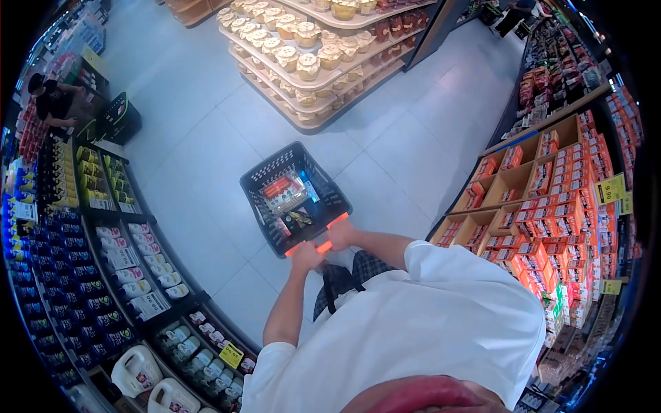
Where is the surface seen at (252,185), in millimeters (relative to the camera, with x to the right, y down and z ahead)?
(-389, -49, 1105)

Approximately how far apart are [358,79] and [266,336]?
144.6cm

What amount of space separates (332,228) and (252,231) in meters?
0.992

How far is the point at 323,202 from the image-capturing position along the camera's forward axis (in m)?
1.428

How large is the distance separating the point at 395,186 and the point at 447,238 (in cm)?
55.4

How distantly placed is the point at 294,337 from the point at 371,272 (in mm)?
386

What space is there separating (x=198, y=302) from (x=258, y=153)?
3.933ft

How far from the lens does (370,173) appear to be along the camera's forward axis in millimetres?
1520

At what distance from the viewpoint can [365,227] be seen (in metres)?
1.427

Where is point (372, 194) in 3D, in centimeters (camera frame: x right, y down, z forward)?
(34.2, -0.2, 149.8)

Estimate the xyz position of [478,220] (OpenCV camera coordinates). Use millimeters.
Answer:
(994, 165, 1106)

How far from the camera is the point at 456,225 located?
1.349 meters

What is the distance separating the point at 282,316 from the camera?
0.403 m

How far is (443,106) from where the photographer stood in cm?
175.9

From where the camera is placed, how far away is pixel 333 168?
4.812 ft

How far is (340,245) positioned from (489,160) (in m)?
1.636

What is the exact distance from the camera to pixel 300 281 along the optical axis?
549 mm

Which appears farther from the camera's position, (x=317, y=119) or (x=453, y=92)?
(x=453, y=92)

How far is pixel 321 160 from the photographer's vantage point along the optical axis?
1.477m

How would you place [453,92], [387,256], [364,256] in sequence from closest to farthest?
[387,256] < [364,256] < [453,92]

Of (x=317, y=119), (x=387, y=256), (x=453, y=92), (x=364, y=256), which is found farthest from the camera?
(x=453, y=92)

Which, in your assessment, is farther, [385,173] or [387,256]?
[385,173]
